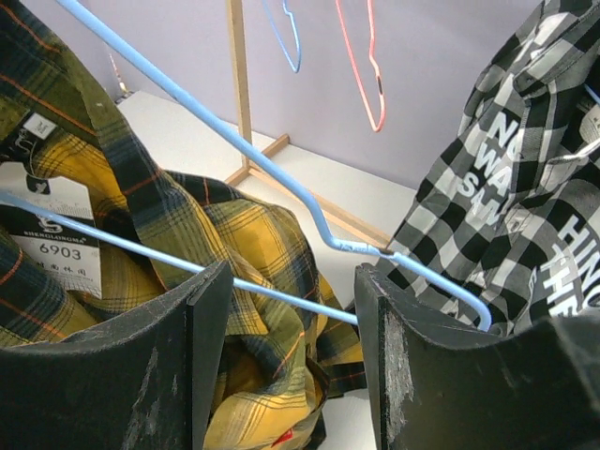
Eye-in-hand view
At what distance from the camera does point (315, 85) appear in m? No need to be exact. Leave out the unit.
=> 0.75
Identify whichever of point (534, 186) and point (185, 311) lies farther from the camera.
=> point (534, 186)
How far is point (575, 222) from me, looking through this camera in m? No need to be exact. Leave out the unit.
=> 0.37
Tell me how far into the scene point (541, 277) sits, measured from the camera. [m] No need to be exact. Leave out the unit.
=> 0.41
Work out how far point (541, 36) is from point (541, 277). [m] No need to be exact. Leave out the unit.
=> 0.27
